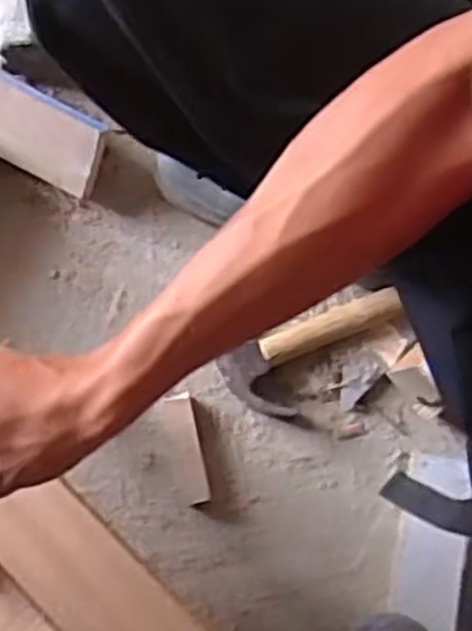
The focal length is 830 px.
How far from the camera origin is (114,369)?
0.432 m

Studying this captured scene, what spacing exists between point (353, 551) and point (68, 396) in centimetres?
46.1

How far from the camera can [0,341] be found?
82.0cm

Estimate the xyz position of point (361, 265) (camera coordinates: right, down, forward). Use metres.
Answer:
(0.064, -0.026, 0.420)

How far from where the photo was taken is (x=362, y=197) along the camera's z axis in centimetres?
38.9

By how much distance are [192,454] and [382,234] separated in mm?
466

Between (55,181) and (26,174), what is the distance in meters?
0.045

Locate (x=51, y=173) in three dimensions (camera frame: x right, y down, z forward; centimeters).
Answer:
(-18.6, -14.4, 81.9)

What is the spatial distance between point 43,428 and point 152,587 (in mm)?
269

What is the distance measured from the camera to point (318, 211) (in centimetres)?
39.2

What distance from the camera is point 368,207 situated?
0.393 m

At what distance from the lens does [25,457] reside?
0.434m

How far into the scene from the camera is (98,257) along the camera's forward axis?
0.849 meters

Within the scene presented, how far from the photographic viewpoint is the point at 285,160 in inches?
15.92

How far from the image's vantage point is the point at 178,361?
0.428m

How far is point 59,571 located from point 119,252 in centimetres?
32.8

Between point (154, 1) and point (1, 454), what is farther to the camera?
point (1, 454)

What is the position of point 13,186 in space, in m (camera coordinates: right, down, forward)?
(-0.234, -0.136, 0.855)

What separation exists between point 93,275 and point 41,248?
2.68 inches
